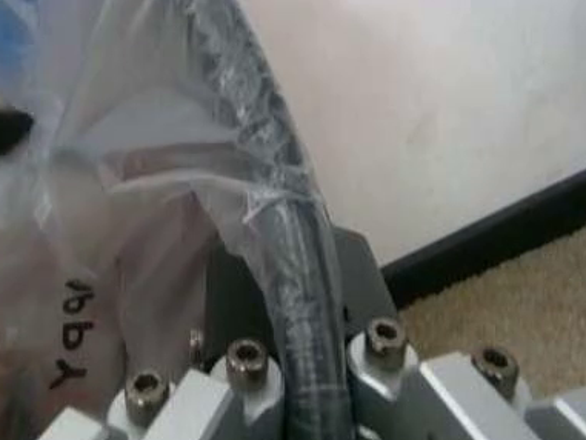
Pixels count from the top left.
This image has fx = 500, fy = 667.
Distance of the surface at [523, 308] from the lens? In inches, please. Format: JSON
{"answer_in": 20.5}

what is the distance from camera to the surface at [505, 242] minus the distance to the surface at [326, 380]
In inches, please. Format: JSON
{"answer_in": 17.8}

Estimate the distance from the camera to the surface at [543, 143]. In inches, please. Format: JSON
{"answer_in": 20.0}

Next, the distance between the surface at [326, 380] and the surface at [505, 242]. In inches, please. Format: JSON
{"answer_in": 19.6}

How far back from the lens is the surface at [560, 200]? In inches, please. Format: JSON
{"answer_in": 21.1}

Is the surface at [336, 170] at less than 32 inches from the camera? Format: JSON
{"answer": true}

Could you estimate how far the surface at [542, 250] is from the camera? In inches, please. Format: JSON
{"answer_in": 21.8}

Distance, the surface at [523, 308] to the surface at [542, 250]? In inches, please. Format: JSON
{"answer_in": 2.4}

